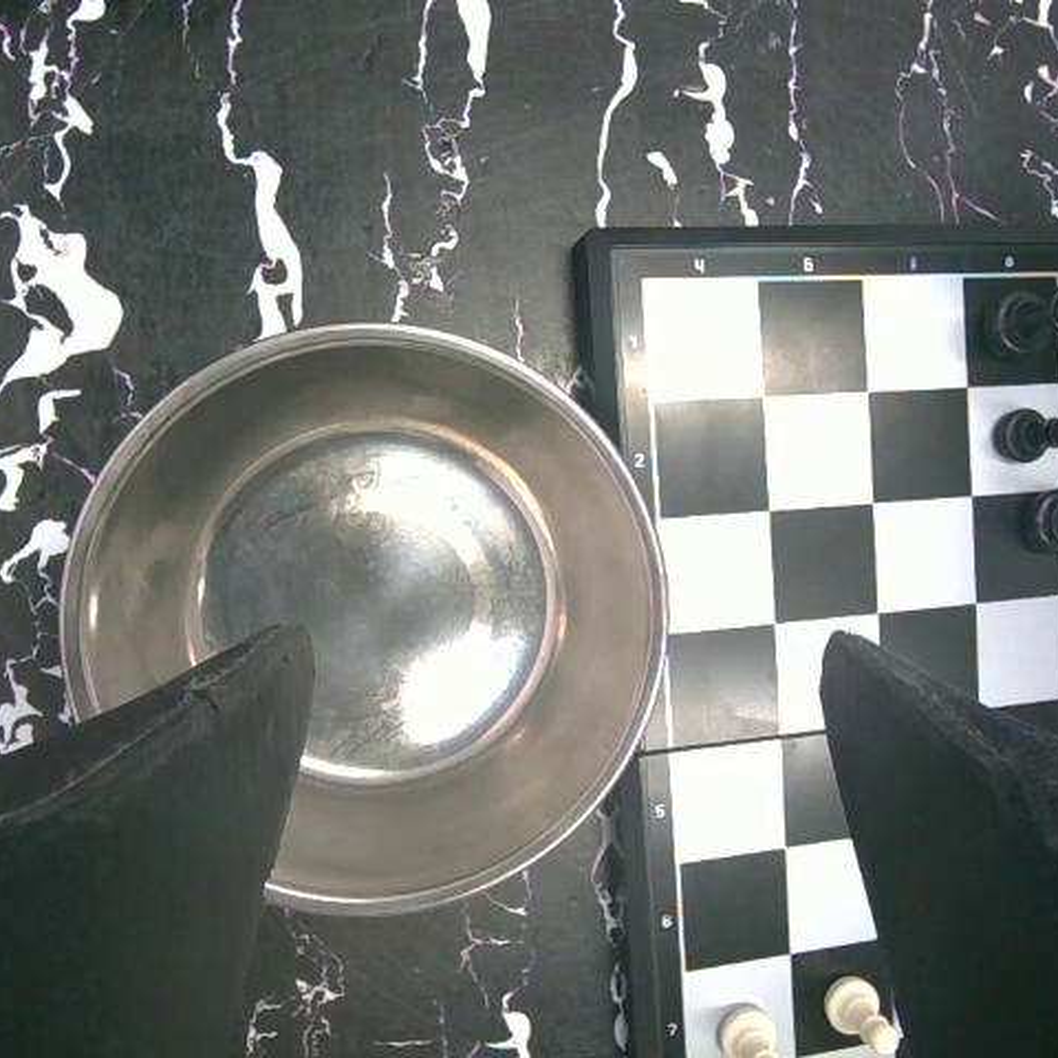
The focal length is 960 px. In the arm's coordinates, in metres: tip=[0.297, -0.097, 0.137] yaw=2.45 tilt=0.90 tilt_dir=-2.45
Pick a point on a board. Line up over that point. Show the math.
Board: at (805, 391)
Where the gripper would land: (474, 602)
Gap right in the picture ≈ 0.090 m
Gap up in the picture ≈ 0.059 m
Picture right, in the arm's axes = (cos(yaw), sin(yaw)) = (cos(2.45), sin(2.45)) = (-0.770, 0.638)
Picture up, in the arm's axes = (-sin(yaw), cos(yaw)) = (-0.638, -0.770)
Move = gap right × picture right + gap up × picture up = 0.090 × (-0.770, 0.638) + 0.059 × (-0.638, -0.770) = (-0.107, 0.012) m
Goal = tip + move = (0.297, -0.097) + (-0.107, 0.012) = (0.190, -0.085) m
Distance to move = √((-0.107)² + 0.012²) = 0.108 m
Lined up to begin with (within 0.02 m)? 0.108 ≥ 0.02, so no
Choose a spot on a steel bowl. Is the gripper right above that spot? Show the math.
Steel bowl: at (364, 490)
Where the gripper would land: (474, 602)
Gap right in the picture ≈ -0.030 m
Gap up in the picture ≈ 0.030 m
Picture right, in the arm's axes = (cos(yaw), sin(yaw)) = (cos(2.45), sin(2.45)) = (-0.770, 0.638)
Picture up, in the arm's axes = (-sin(yaw), cos(yaw)) = (-0.638, -0.770)
Move = gap right × picture right + gap up × picture up = -0.030 × (-0.770, 0.638) + 0.030 × (-0.638, -0.770) = (0.004, -0.042) m
Goal = tip + move = (0.297, -0.097) + (0.004, -0.042) = (0.301, -0.139) m
Distance to move = √(0.004² + (-0.042)²) = 0.042 m
Lined up (within 0.02 m)? 0.042 ≥ 0.02, so no
